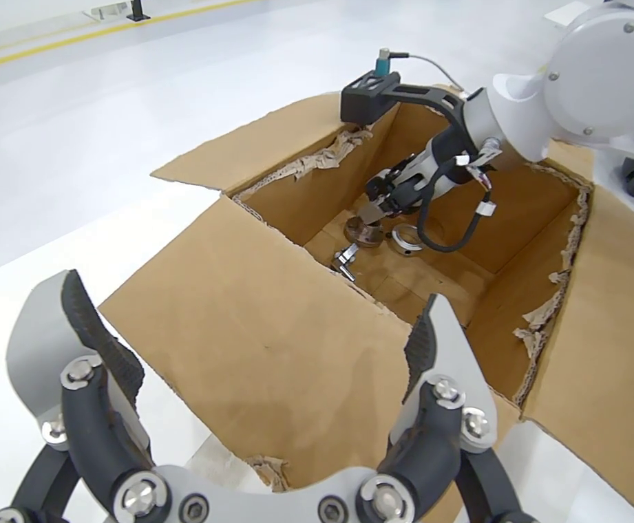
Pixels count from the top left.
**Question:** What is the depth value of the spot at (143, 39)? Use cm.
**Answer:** Looks like 222.7 centimetres.

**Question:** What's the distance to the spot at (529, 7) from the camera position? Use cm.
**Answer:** 436.6 centimetres or so.

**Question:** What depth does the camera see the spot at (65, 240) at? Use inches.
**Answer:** 14.2 inches from the camera.

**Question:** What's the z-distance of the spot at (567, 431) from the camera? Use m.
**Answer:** It's roughly 0.180 metres from the lens.

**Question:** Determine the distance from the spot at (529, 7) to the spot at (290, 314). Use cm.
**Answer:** I'd say 582.9 centimetres.

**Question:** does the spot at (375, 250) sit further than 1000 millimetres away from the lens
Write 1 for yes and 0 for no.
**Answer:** 0

